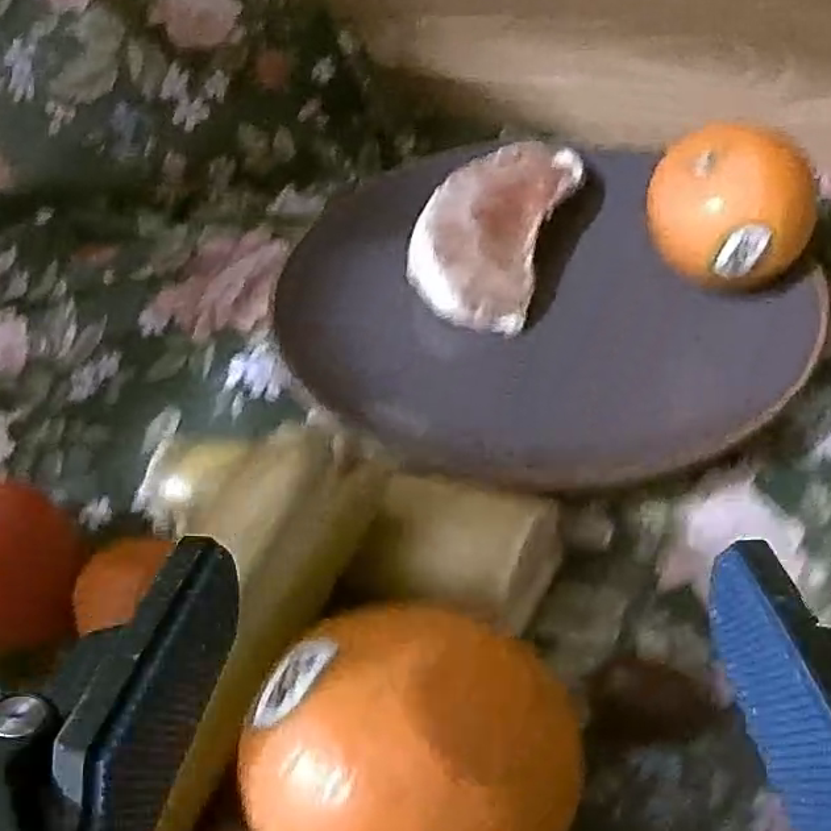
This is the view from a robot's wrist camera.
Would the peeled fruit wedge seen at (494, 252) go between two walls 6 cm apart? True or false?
true

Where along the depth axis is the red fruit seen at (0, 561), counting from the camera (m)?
0.179 m

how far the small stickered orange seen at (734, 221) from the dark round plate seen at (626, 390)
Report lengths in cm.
6.6 cm

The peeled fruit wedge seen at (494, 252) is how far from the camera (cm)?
29.1 cm

